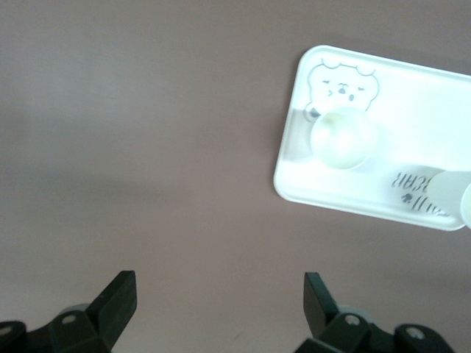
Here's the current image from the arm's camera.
Is the tray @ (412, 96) less than 20 centimetres away from the gripper tips or not?
A) No B) Yes

A) No

How far are you from the bear-side cup? Measure from the fingertips.
A) 14.8 centimetres B) 31.7 centimetres

B) 31.7 centimetres

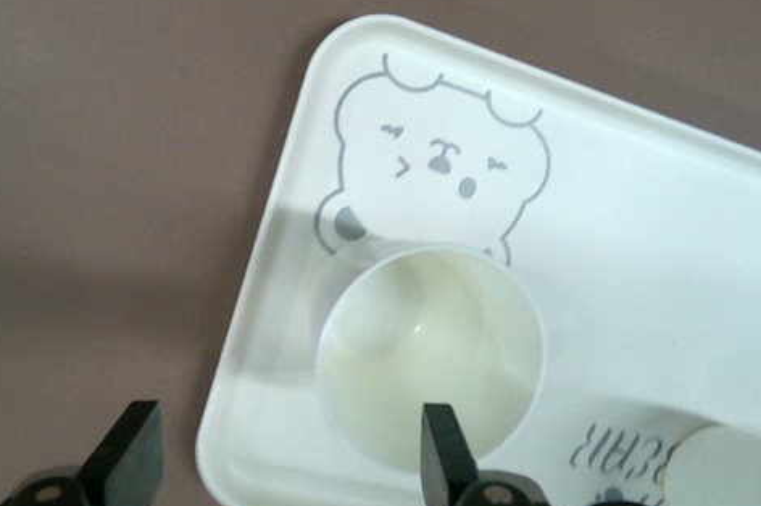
Is the tray @ (645, 258) less than 40 centimetres away from the gripper tips or not?
A) Yes B) No

A) Yes

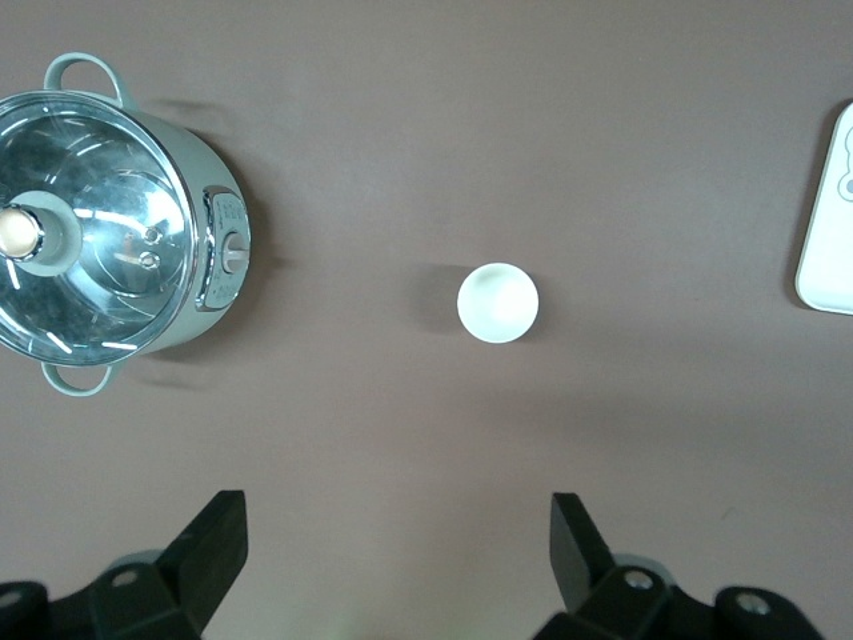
Is the cup less than 50 centimetres away from the gripper tips or not?
A) Yes B) No

A) Yes

